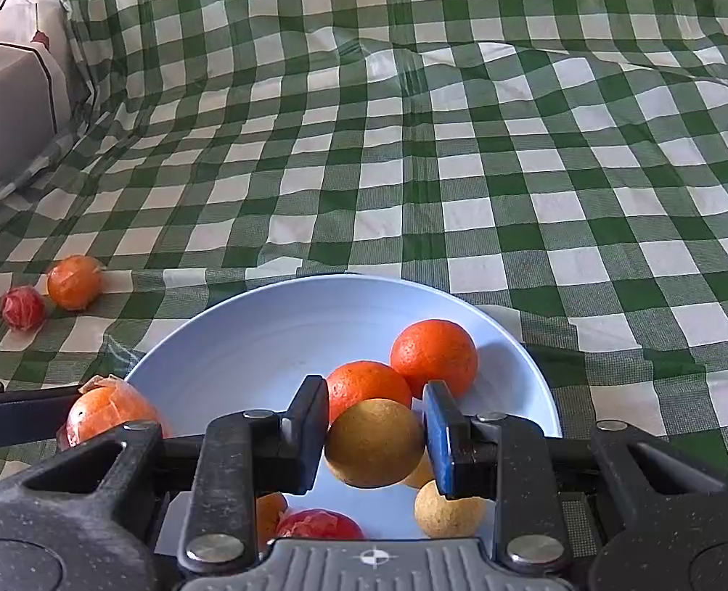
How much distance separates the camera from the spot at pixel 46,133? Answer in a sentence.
Along the camera's viewing axis, the spot at pixel 46,133 is 0.511 m out.
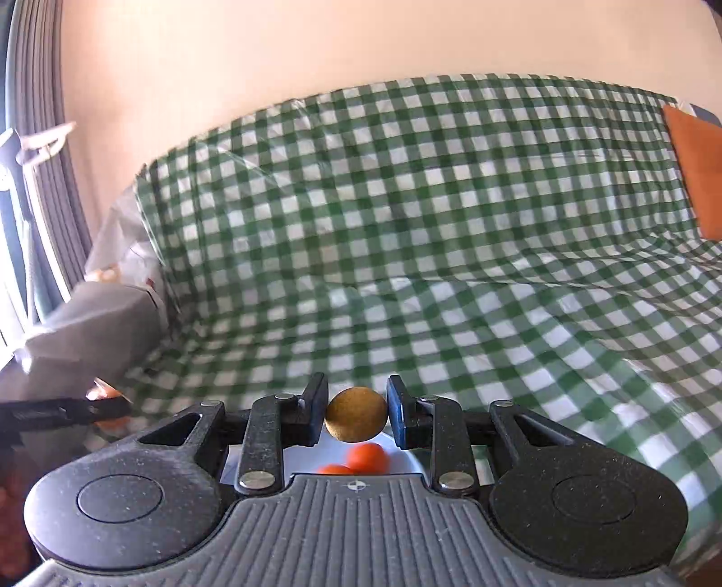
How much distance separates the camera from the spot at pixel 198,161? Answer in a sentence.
Along the camera's viewing axis, the spot at pixel 198,161 is 0.676 m out.
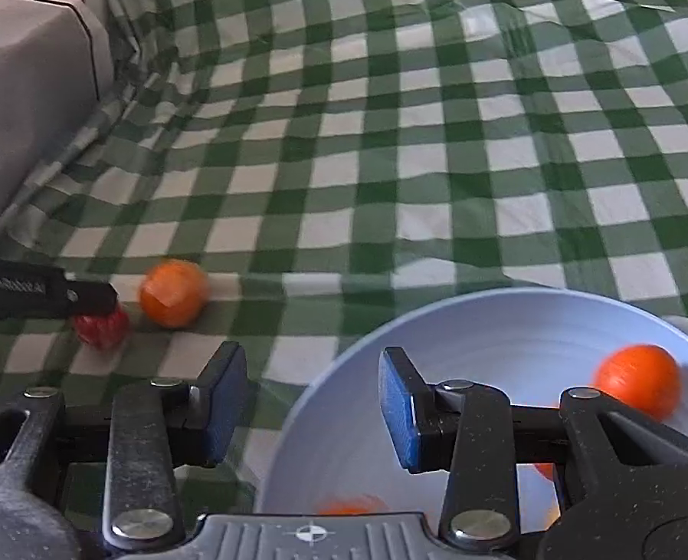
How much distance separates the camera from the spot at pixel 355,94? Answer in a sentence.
Along the camera's viewing axis, the spot at pixel 355,94 is 0.471 m out.
